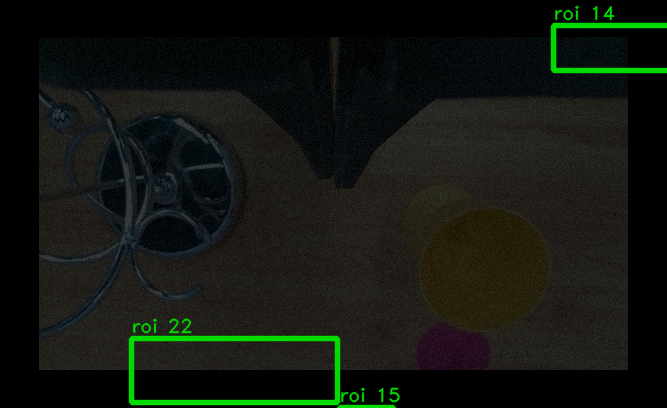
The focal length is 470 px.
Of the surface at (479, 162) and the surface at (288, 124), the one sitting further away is the surface at (479, 162).
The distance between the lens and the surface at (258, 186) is 462 mm.
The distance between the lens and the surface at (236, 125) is 455 mm.
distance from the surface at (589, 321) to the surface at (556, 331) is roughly 34 mm
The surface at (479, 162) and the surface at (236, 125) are 236 mm apart.
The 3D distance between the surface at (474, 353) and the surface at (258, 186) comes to 275 mm.
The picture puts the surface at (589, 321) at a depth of 456 mm.
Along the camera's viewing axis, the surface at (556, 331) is 460 mm out.
